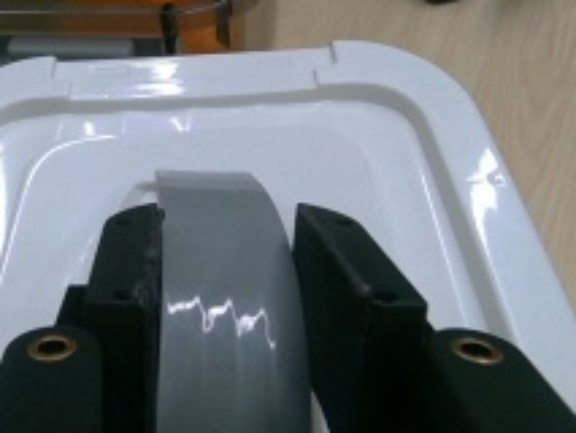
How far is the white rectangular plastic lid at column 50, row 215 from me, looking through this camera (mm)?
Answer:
151
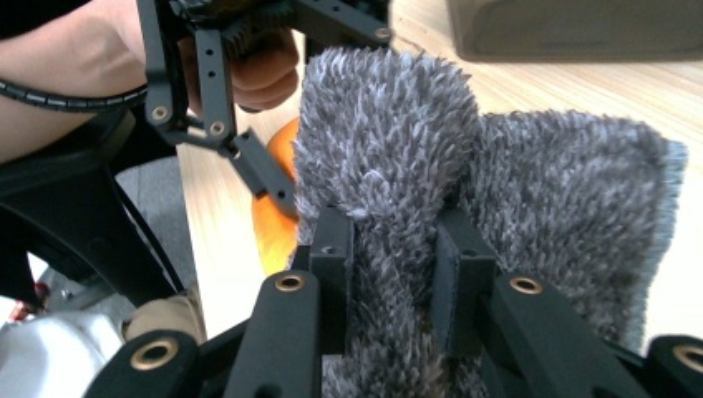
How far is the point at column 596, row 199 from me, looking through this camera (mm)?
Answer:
84
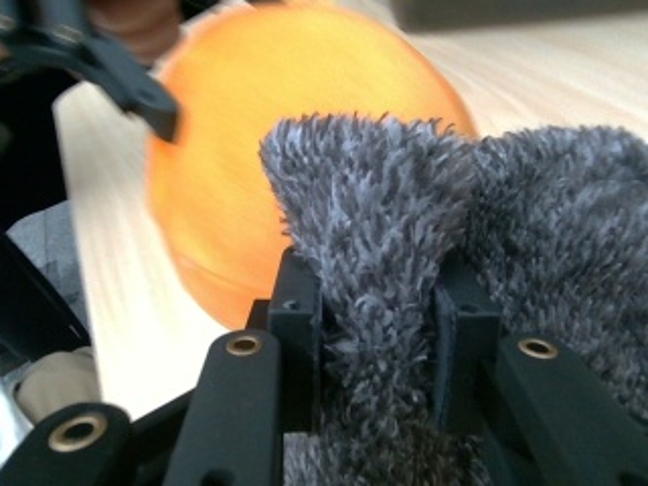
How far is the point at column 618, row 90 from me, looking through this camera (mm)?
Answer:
228
